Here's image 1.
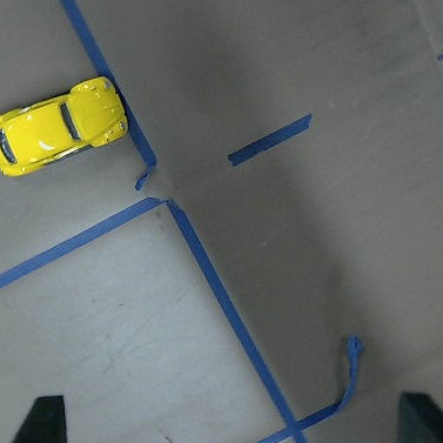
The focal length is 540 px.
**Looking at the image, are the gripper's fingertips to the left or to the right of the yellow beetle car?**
right

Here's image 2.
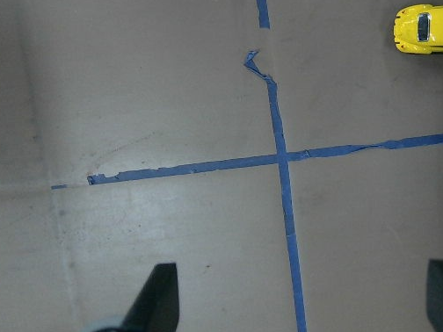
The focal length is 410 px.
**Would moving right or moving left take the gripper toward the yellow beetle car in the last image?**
right

